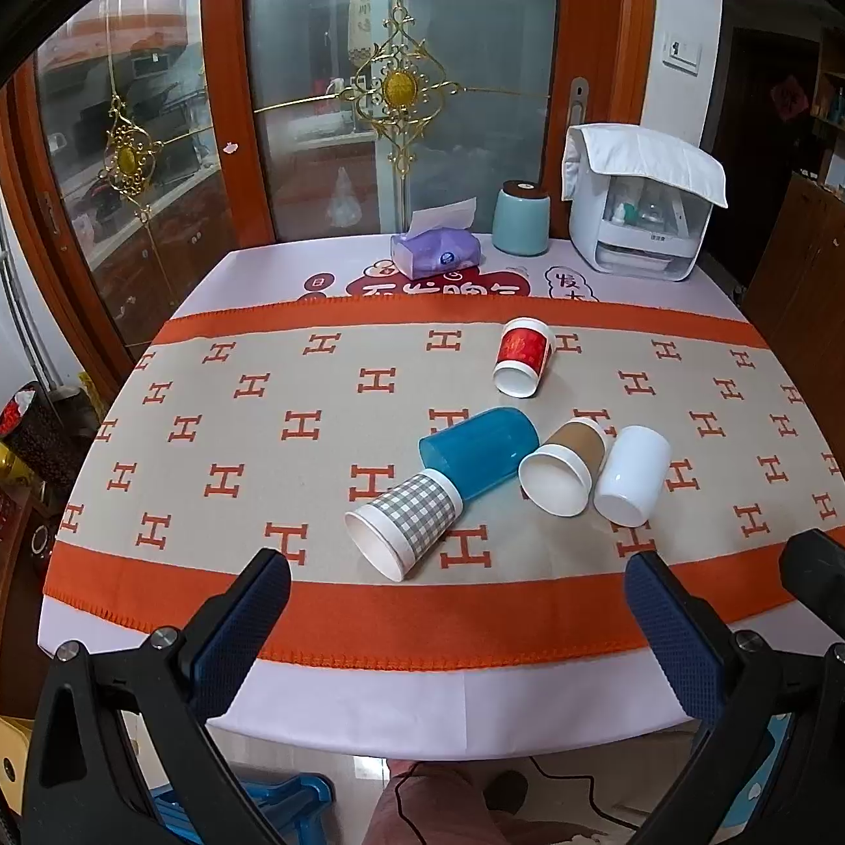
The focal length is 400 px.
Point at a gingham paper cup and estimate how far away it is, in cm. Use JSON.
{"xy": [398, 526], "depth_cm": 30.0}
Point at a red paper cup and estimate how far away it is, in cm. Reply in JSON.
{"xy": [528, 341], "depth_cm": 44.6}
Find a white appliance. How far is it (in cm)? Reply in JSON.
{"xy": [643, 192], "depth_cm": 55.9}
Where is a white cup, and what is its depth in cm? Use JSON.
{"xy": [633, 476], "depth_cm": 34.6}
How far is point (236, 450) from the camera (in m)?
0.415
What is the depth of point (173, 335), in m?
0.554
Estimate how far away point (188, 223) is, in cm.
78.3
